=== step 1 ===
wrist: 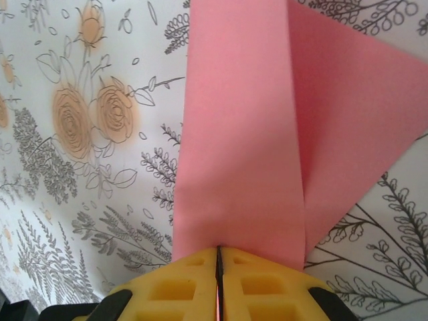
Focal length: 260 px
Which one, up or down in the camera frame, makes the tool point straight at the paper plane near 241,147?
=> up
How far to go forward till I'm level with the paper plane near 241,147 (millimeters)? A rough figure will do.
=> 5
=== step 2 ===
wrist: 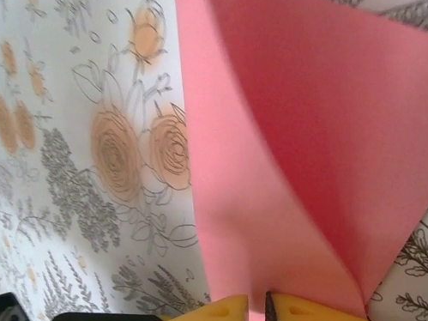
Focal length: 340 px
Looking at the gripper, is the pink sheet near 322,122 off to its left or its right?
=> right
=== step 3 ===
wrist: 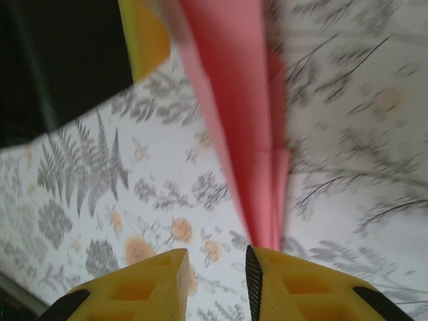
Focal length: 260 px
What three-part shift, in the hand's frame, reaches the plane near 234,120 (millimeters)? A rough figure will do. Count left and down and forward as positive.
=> [-10, -28, 78]
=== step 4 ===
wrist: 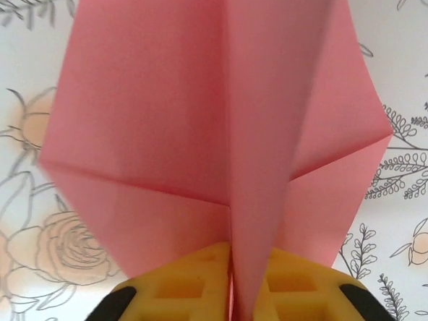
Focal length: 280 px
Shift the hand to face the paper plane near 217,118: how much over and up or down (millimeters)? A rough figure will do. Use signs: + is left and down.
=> [6, -44]
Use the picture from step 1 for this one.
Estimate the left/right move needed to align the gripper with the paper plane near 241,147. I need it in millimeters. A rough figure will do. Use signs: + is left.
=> -7
